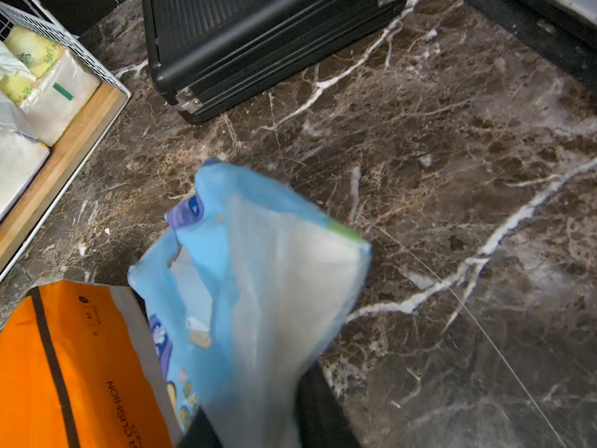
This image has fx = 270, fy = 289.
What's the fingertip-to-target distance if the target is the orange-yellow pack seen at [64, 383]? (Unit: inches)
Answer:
4.5
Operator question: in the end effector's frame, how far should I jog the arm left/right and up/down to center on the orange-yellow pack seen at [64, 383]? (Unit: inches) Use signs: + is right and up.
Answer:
[-4.0, -1.8]
